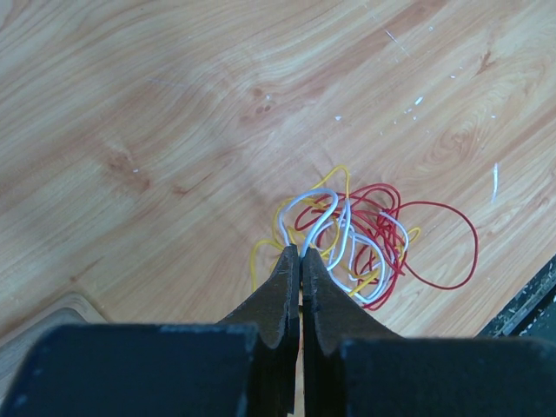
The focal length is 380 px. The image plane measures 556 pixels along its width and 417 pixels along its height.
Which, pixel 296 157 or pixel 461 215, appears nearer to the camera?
pixel 296 157

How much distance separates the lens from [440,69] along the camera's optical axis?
0.28 metres

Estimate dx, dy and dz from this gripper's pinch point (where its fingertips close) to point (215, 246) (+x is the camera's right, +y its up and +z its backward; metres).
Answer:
(-0.049, -0.005, -0.094)

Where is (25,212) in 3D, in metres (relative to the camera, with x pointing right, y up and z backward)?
(-0.134, -0.002, -0.209)

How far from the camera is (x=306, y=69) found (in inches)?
9.76

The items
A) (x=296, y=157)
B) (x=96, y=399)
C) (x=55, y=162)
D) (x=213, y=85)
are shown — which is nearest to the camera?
(x=96, y=399)

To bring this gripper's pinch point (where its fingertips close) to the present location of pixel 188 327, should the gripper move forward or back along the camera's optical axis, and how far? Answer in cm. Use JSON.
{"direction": "back", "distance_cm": 11.4}

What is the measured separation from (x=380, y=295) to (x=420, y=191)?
0.09 metres

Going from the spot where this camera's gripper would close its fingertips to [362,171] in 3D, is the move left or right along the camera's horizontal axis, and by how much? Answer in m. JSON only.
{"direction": "right", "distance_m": 0.052}

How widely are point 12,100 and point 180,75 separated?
0.280 feet

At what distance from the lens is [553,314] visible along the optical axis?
356 mm

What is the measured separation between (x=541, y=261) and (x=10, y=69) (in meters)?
0.43

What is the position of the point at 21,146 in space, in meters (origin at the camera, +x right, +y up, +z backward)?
(-0.134, 0.032, -0.205)

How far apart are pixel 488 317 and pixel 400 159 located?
0.18 meters

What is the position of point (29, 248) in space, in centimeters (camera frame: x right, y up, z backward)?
(-13.4, -2.2, -21.1)

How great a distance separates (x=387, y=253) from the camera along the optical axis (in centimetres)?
28.4

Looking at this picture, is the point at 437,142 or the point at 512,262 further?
the point at 512,262

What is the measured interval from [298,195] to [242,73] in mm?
86

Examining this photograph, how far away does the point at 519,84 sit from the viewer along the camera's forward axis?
0.31 meters

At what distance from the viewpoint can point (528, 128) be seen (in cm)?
31.8

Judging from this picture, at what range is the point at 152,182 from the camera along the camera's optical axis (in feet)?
0.74

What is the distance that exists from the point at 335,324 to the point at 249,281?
181 millimetres

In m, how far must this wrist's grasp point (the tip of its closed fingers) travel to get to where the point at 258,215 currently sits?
0.10

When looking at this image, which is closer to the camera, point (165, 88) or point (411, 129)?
point (165, 88)

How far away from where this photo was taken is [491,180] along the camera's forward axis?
311 mm

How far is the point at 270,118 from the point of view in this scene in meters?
0.24

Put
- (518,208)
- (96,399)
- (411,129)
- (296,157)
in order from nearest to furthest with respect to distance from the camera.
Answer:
(96,399)
(296,157)
(411,129)
(518,208)
